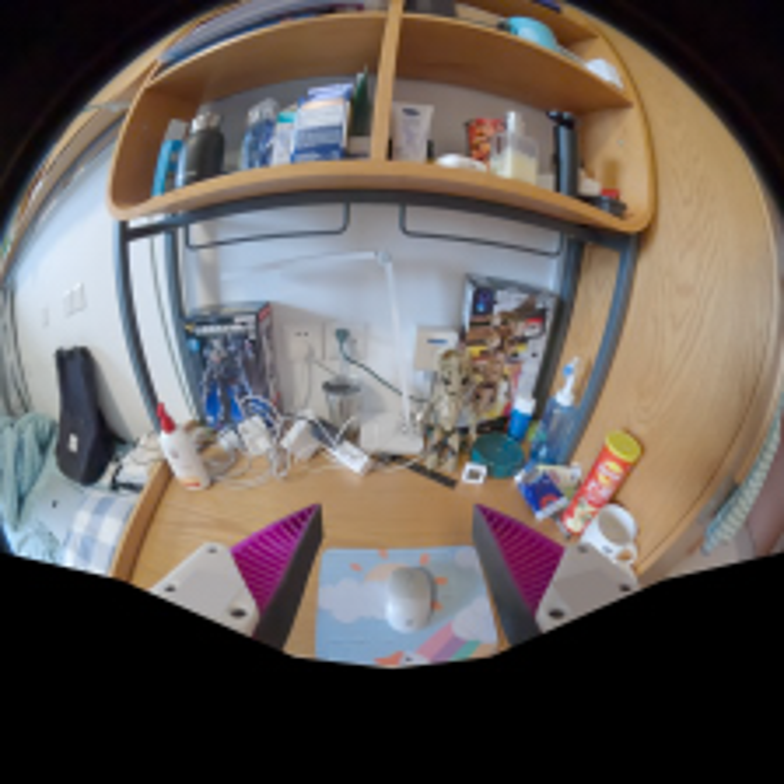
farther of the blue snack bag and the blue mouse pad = the blue snack bag
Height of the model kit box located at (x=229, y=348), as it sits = 12.0 inches
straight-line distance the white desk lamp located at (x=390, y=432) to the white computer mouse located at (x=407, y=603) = 16.1 inches
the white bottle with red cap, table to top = 7.6 inches
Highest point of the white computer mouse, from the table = 2.0 inches
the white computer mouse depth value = 13.5 inches
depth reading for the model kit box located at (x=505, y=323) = 23.0 inches
